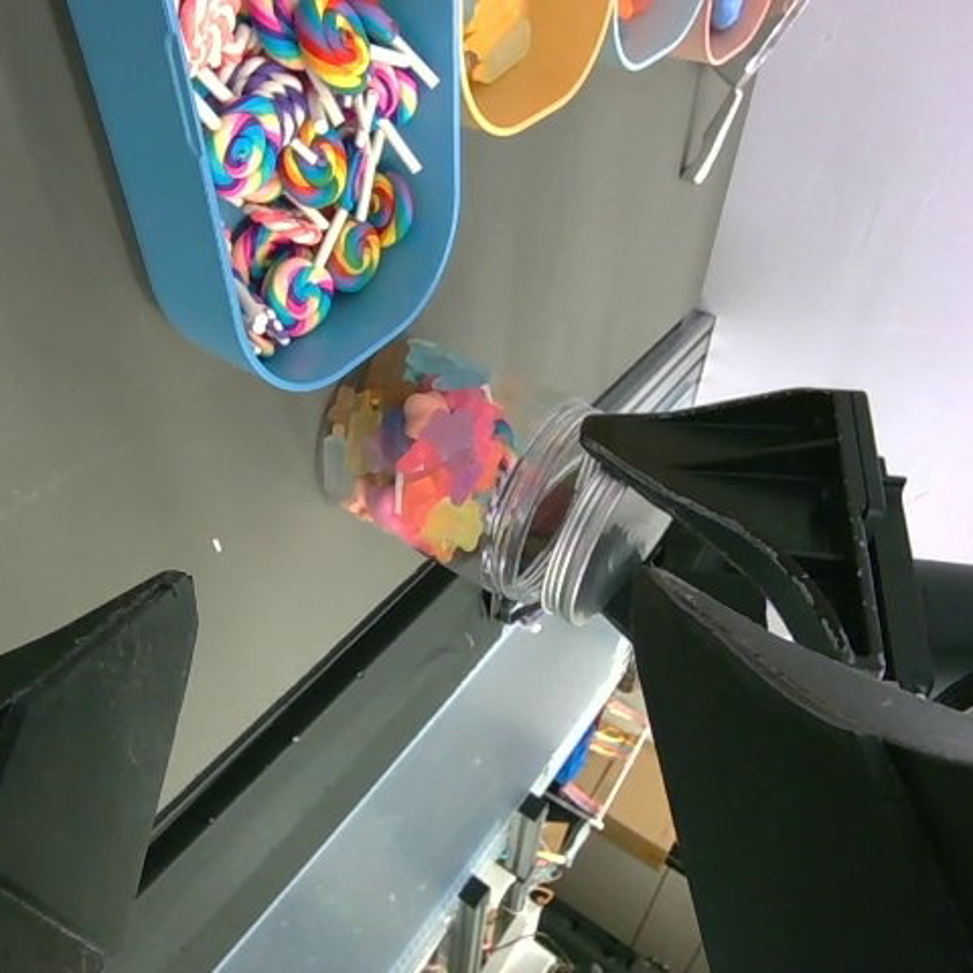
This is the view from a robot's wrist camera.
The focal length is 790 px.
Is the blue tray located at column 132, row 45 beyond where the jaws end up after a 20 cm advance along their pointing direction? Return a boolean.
false
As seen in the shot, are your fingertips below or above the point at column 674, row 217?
below
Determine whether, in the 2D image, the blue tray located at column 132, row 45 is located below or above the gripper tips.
above
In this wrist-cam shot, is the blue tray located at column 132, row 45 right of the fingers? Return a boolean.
false
